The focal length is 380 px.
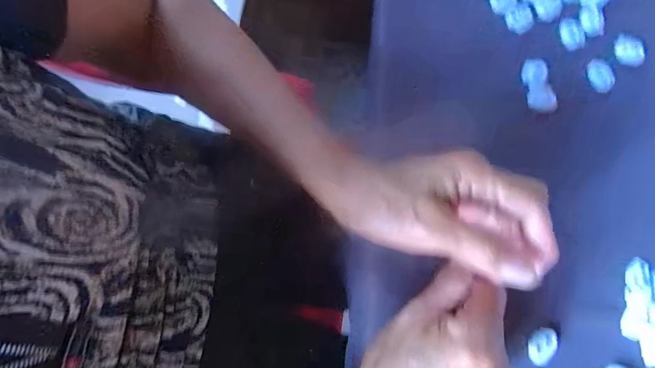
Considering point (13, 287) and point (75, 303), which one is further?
point (75, 303)

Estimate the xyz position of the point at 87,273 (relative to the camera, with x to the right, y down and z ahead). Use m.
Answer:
(-0.120, 0.045, 0.195)

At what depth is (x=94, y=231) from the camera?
19.8 cm

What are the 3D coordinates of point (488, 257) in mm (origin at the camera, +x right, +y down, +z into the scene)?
(82, 38, 188)

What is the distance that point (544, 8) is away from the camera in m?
0.32

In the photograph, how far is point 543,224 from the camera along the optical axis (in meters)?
0.19

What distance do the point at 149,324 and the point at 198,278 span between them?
42 millimetres

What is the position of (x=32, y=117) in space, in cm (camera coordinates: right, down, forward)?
(-14.3, -3.2, 19.2)

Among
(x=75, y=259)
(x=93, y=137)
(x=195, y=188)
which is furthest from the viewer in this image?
(x=195, y=188)

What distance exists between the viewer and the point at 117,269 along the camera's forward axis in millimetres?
210

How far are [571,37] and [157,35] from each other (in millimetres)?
326

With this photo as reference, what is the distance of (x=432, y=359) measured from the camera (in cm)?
19.9

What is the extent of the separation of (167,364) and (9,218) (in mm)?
128

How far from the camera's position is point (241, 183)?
339 millimetres

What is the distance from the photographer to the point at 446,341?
0.20 m

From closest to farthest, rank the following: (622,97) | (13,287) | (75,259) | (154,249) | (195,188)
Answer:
(13,287), (75,259), (154,249), (195,188), (622,97)

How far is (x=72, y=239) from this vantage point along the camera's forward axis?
18.9 centimetres

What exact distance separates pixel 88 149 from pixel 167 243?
78 mm

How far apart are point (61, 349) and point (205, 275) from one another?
3.65 inches

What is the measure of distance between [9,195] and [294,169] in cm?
13.6

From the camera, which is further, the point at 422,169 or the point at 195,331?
the point at 195,331

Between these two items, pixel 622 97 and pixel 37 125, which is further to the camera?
pixel 622 97

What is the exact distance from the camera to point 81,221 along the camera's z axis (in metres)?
0.19
